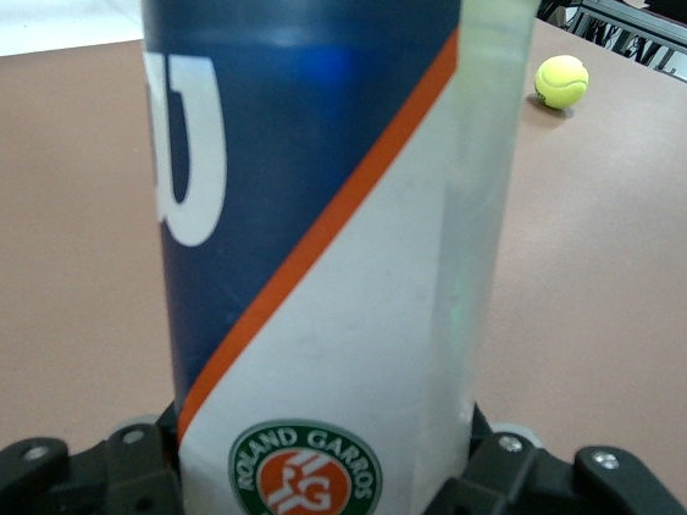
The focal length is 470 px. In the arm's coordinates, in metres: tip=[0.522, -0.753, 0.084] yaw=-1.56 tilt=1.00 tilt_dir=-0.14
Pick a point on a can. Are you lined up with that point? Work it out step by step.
Can: at (336, 72)
Going straight down, the gripper lands at: (298, 504)
Error right in the image ≈ -0.020 m (measured in the arm's xy plane; from this camera angle, the point appears right of the landing spot)
Error up in the image ≈ -0.024 m (measured in the arm's xy plane; from this camera angle, the point appears above the landing spot)
Image right, in the arm's axes = (cos(yaw), sin(yaw)) = (cos(-1.56), sin(-1.56)) = (0.011, -1.000)
Image up, in the arm's axes = (-sin(yaw), cos(yaw)) = (1.000, 0.011)
Move = error right × image right + error up × image up = -0.020 × (0.011, -1.000) + (-0.024) × (1.000, 0.011) = (-0.024, 0.020) m
New position = tip + move = (0.522, -0.753) + (-0.024, 0.020) = (0.498, -0.733) m
Length of the move = √((-0.024)² + 0.020²) = 0.031 m
Lined up (within 0.02 m)? 0.031 ≥ 0.02, so no
